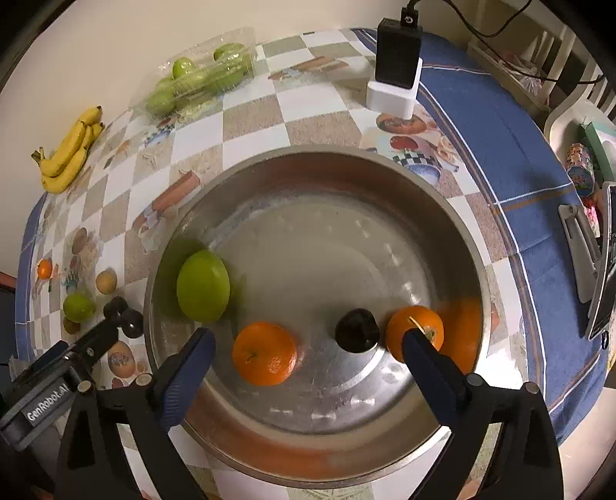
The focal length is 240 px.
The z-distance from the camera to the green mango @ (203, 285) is 14.4 centimetres.
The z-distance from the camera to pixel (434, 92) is 19.7 centimetres.
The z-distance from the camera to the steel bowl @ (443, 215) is 13.3 centimetres.
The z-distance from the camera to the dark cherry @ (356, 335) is 13.2 centimetres.
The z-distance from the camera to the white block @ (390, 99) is 17.5 centimetres.
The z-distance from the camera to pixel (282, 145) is 19.9 centimetres.
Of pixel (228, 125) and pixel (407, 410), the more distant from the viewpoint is pixel (228, 125).
